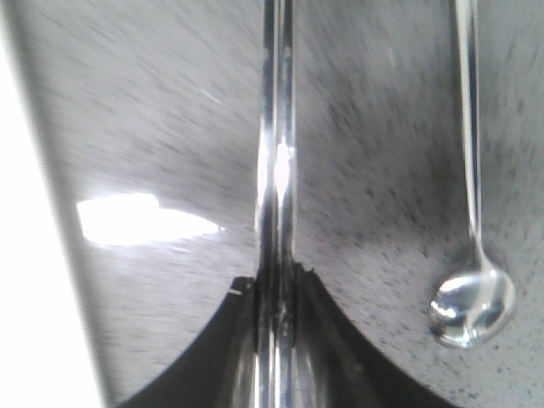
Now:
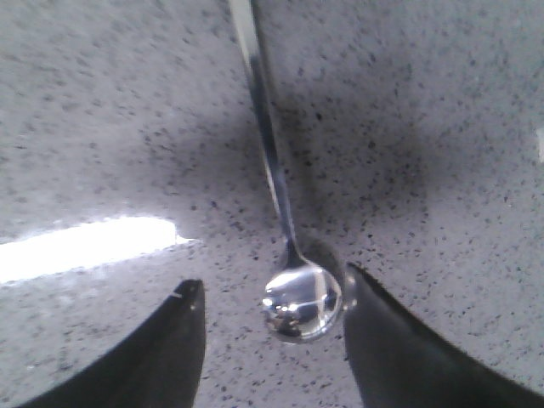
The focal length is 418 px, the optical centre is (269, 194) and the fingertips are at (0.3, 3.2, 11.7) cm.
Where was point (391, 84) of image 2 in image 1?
out of view
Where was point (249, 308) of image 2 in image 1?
[409, 306]
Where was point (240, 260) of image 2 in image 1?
[408, 253]
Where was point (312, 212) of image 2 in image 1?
[494, 211]
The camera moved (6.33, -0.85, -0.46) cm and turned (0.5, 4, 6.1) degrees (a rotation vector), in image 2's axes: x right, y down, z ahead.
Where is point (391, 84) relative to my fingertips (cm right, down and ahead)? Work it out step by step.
In image 1: out of view, so can't triangulate
Estimated depth: about 18.5 cm
Right of the camera = (x - centre x) * depth / focal length = (391 - 269) * 18.5 / 418 = 5.4 cm
Down from the camera = (y - centre y) * depth / focal length = (84 - 194) * 18.5 / 418 = -4.9 cm
Offset = (right, down, depth) - fingertips = (5.4, -4.9, 18.5) - (0.3, 3.2, 11.7) = (5.1, -8.1, 6.8) cm
If I closed now, would that point be between the fingertips? no
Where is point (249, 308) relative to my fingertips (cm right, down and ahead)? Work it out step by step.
In image 1: (409, 306)
Lens distortion: small
With the camera's turn undone = (409, 306) rotated by (-0.5, -4, -6.1) degrees = (389, 294)
Disparity in x = 389 - 249 = 140 px
Pixels from centre = 389 - 269 = 120 px
Depth = (focal length * move right - pixels from centre * move ahead) / disparity = (418 * 6.33 - 120 * (-0.46)) / 140 = (2645.94 - (-55.2)) / 140 = 2701.14 / 140 = 19.3 cm
Right of the camera = (x - centre x) * depth / focal length = (249 - 269) * 19.3 / 418 = -0.9 cm
Down from the camera = (y - centre y) * depth / focal length = (308 - 194) * 19.3 / 418 = 5.3 cm
Offset = (right, down, depth) - fingertips = (-0.9, 5.3, 19.3) - (0.3, 3.2, 11.7) = (-1.2, 2.1, 7.6) cm
If I closed now, would that point be between the fingertips? no
